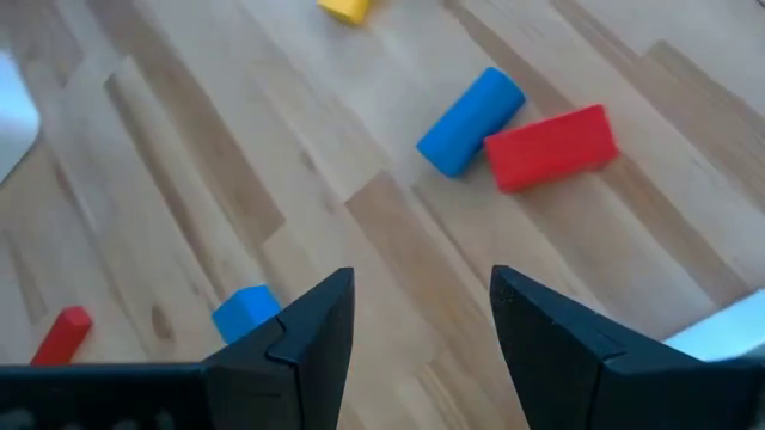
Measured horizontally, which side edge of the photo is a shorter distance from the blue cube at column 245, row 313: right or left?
left
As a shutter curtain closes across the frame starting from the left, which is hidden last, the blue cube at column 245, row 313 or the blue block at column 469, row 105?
the blue block
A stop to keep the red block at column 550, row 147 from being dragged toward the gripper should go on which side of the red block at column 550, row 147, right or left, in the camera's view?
left
